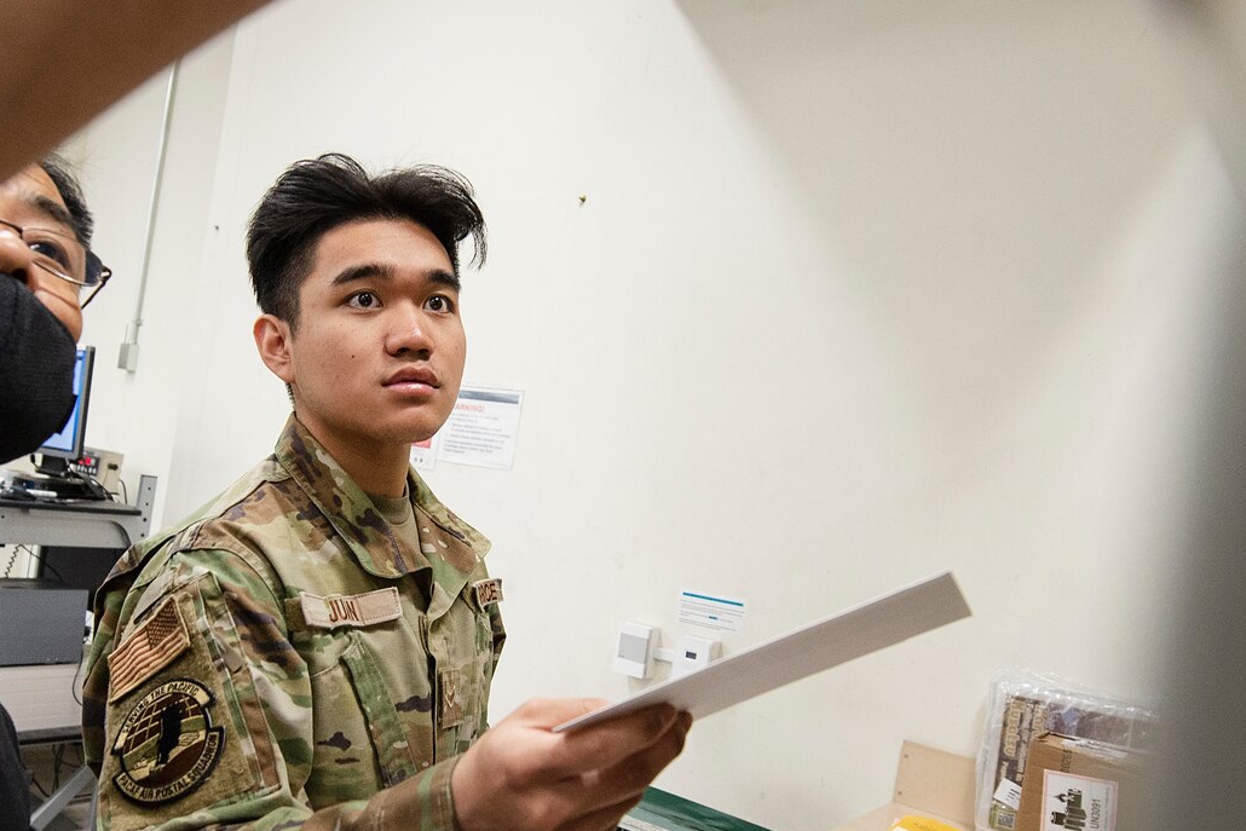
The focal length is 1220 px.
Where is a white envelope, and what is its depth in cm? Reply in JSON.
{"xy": [801, 655], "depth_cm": 53.0}
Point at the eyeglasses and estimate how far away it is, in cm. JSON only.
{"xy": [44, 250], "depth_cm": 84.3}
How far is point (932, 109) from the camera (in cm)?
150.3
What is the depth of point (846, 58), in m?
1.589
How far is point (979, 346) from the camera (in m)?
1.429
